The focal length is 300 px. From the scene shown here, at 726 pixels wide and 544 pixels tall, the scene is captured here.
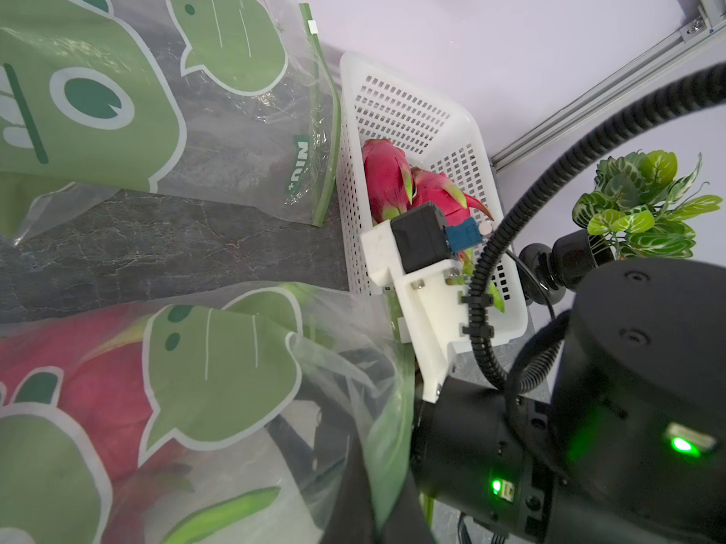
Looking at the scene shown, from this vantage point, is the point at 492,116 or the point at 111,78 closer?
the point at 111,78

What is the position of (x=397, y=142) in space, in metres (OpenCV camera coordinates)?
(0.057, -0.202, 0.506)

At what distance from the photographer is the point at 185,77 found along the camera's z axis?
25.1cm

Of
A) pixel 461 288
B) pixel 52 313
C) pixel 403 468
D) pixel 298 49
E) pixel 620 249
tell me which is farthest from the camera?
pixel 620 249

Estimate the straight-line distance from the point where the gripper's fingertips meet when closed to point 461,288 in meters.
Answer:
0.079

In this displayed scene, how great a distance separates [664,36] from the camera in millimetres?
505

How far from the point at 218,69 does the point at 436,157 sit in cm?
37.4

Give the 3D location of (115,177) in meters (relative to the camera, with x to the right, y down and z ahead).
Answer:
(-0.174, -0.062, 0.217)

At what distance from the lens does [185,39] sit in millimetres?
249

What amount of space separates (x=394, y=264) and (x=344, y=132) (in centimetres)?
24.5

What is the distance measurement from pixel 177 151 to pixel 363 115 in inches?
11.01

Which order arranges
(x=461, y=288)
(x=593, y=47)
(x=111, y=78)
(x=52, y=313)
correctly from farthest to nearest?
(x=593, y=47), (x=52, y=313), (x=111, y=78), (x=461, y=288)

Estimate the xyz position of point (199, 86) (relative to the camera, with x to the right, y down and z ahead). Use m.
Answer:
(-0.138, -0.147, 0.259)

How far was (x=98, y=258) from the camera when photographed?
0.269 meters

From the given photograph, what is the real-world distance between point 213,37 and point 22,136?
0.156 meters

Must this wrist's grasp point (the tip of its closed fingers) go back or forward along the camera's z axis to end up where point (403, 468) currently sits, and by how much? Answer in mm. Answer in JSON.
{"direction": "back", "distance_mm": 20}

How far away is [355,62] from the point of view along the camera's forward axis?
0.375 meters

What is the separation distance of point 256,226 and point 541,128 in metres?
0.667

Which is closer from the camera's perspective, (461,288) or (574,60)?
(461,288)

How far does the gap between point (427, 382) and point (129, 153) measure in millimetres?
249

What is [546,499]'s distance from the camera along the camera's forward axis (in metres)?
0.107

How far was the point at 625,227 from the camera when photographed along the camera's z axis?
1.085 feet

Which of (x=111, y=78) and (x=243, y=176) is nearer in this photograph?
(x=111, y=78)

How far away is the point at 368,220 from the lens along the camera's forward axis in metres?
0.313

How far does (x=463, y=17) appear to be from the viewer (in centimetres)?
44.0

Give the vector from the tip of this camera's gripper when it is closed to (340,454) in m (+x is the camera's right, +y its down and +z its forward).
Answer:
(-0.011, 0.021, 0.032)

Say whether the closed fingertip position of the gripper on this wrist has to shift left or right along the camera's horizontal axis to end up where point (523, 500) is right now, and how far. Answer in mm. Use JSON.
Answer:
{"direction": "right", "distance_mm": 54}
